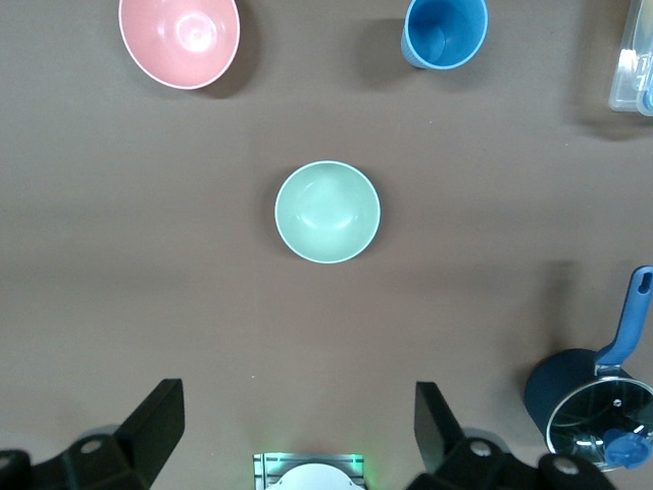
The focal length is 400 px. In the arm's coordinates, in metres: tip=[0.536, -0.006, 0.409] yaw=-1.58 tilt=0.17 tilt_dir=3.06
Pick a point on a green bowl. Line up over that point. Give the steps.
Green bowl: pixel (328, 208)
Where the gripper would land: (321, 207)
Gap right in the image ≈ 0.009 m
Gap up in the image ≈ -0.003 m
Image right, in the arm's axes = (cos(yaw), sin(yaw)) = (cos(-1.58), sin(-1.58)) = (-0.009, -1.000)
Image up, in the arm's axes = (-sin(yaw), cos(yaw)) = (1.000, -0.009)
Move = gap right × image right + gap up × image up = 0.009 × (-0.009, -1.000) + (-0.003) × (1.000, -0.009) = (-0.003, -0.009) m
Target = tip + move = (0.536, -0.006) + (-0.003, -0.009) = (0.533, -0.015) m
Length of the move = √((-0.003)² + (-0.009)²) = 0.009 m
Lined up before the move (within 0.02 m)? 0.009 < 0.02, so yes
